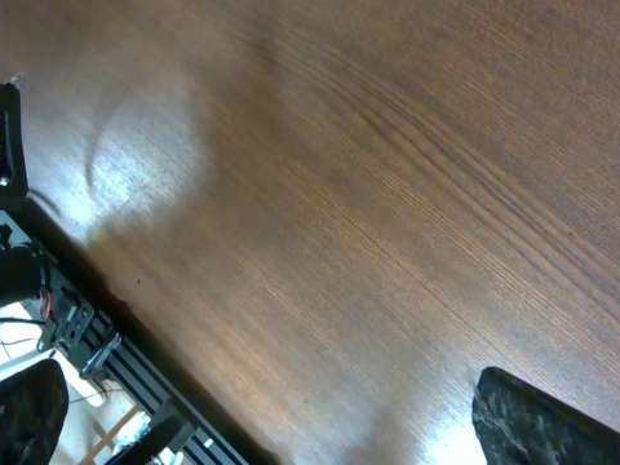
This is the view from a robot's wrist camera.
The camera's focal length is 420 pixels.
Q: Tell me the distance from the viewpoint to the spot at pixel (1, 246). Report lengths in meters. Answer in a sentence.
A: From the viewpoint of this photo, the spot at pixel (1, 246) is 0.482 meters away.
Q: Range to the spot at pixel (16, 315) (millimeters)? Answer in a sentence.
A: The spot at pixel (16, 315) lies at roughly 477 millimeters from the camera.
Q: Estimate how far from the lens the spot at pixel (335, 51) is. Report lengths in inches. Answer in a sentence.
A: The distance from the camera to the spot at pixel (335, 51) is 13.7 inches.
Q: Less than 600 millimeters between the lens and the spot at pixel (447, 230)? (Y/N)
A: Y.
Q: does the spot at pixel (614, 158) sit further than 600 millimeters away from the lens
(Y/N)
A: N.
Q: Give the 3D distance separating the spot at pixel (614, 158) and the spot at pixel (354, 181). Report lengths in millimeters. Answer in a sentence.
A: A string stretched from the spot at pixel (614, 158) to the spot at pixel (354, 181) would measure 179 millimeters.
